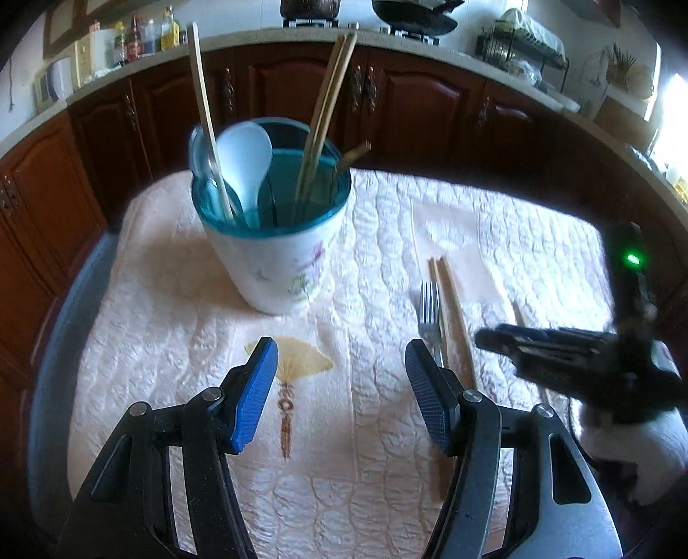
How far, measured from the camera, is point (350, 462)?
162 mm

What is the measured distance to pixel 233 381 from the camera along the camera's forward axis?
0.272 ft

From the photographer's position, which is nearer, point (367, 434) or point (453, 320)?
point (367, 434)

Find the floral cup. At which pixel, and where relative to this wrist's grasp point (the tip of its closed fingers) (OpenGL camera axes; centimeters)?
(280, 262), offset (-4.0, 4.8, -4.4)

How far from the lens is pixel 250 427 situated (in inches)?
2.91

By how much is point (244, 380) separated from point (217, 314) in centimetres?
16.6

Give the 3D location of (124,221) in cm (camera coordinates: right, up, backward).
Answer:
(-31.9, 8.9, -28.8)

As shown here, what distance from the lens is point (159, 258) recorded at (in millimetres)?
245

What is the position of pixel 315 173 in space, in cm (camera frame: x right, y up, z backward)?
(-2.1, 9.1, -21.0)

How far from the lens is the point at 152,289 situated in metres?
0.229

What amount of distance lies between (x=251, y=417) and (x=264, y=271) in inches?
4.69

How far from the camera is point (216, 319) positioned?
0.225 m

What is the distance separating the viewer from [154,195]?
28.0 centimetres

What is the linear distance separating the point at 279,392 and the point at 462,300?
0.207 m

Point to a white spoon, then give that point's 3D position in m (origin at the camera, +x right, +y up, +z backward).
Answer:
(249, 158), at (-0.078, 0.105, -0.200)

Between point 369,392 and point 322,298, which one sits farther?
point 322,298

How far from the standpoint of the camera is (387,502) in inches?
5.59

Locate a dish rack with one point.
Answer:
(524, 51)

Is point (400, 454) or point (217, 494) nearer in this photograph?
point (217, 494)

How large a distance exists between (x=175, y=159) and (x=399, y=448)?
104.5 cm
